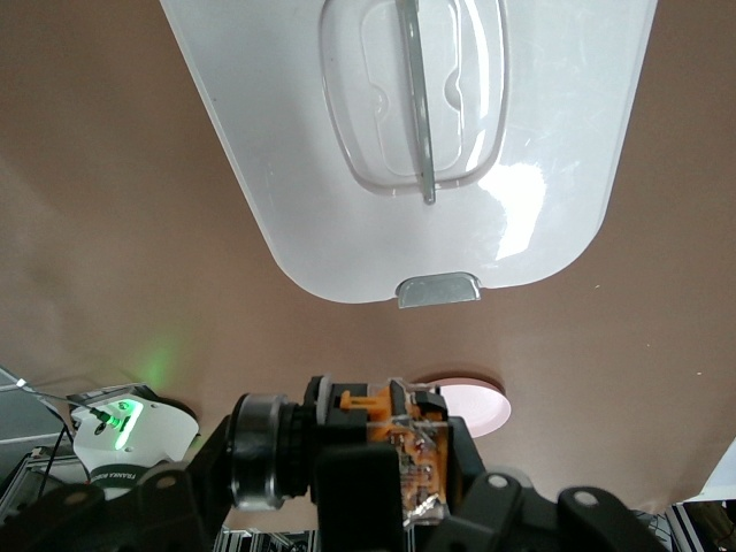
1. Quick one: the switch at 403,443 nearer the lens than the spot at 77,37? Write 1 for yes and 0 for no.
1
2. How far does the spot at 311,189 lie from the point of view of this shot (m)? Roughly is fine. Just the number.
0.28
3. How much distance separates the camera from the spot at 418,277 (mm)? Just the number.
336
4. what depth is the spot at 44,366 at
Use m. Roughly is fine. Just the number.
0.70
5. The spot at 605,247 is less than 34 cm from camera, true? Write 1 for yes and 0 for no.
0
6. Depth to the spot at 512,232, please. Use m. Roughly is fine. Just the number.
0.31
